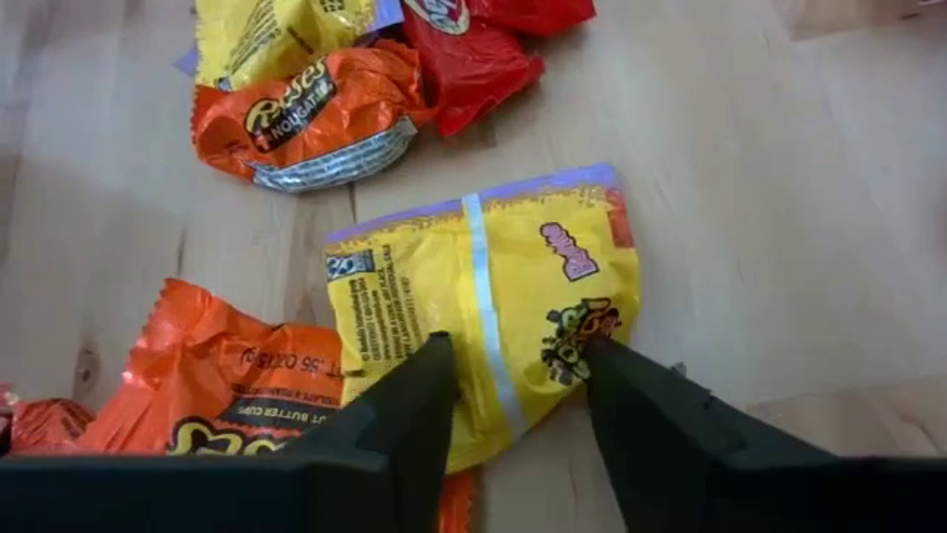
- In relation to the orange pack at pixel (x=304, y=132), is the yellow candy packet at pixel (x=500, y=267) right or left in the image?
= right
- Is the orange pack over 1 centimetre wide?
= yes
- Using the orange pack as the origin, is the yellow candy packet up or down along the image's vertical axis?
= down
